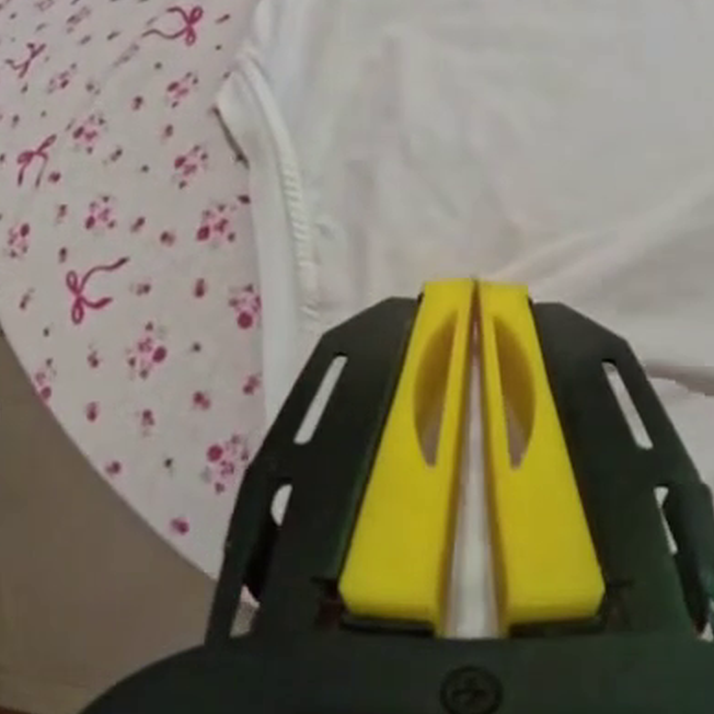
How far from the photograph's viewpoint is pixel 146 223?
0.645 feet

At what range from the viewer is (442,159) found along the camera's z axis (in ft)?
0.574

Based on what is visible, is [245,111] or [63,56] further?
[63,56]

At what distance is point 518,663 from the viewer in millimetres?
51

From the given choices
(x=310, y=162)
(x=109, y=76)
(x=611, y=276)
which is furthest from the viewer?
(x=109, y=76)

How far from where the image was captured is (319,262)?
0.577 ft

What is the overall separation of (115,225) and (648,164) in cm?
21.2

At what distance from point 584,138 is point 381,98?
0.080 m

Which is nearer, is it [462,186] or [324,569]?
[324,569]

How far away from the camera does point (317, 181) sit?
0.595ft

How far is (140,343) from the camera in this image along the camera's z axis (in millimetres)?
187

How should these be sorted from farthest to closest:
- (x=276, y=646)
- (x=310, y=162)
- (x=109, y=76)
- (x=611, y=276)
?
1. (x=109, y=76)
2. (x=310, y=162)
3. (x=611, y=276)
4. (x=276, y=646)

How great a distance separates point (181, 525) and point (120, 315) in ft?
0.260

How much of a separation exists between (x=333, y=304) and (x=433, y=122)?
78 millimetres

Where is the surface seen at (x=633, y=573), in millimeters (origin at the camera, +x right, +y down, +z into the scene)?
(35, 30, 59)

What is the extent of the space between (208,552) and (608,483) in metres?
0.141

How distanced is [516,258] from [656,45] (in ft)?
0.415

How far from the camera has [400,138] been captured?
0.586 ft

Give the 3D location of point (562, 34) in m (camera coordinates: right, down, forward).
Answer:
(0.082, -0.137, 0.179)

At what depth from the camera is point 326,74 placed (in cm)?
18.8

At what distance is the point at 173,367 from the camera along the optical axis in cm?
18.3

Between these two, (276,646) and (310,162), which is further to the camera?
(310,162)

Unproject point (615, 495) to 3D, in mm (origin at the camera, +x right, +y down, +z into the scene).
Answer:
(37, 21, 69)
